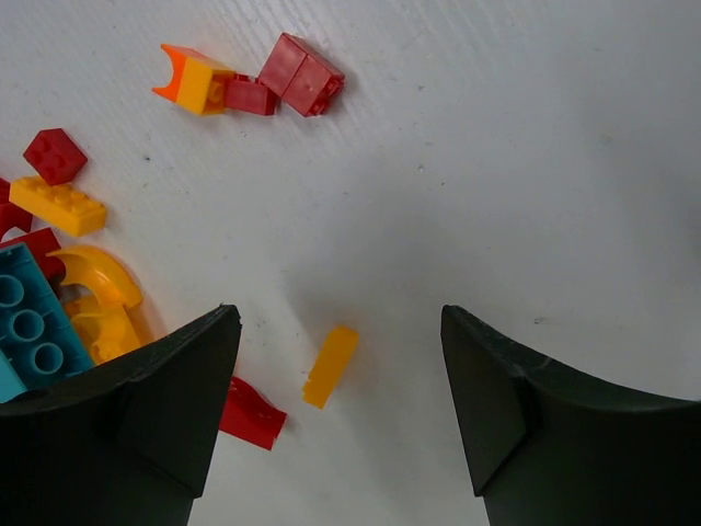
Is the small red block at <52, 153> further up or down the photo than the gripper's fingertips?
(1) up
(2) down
(1) up

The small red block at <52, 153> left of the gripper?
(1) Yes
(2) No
(1) Yes

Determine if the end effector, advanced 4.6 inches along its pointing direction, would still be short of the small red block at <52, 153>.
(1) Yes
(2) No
(2) No

